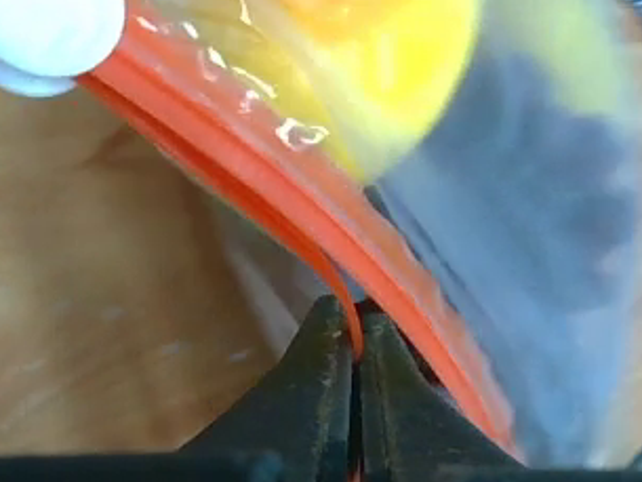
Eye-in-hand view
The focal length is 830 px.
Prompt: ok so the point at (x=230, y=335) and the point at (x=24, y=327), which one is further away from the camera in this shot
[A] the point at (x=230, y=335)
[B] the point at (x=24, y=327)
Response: [A]

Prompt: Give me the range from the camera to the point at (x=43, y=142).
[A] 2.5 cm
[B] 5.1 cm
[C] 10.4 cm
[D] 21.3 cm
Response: [D]

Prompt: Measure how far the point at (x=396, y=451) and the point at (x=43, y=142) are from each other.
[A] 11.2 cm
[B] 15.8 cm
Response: [B]

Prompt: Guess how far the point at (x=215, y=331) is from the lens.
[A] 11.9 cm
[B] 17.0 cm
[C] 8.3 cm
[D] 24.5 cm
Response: [D]

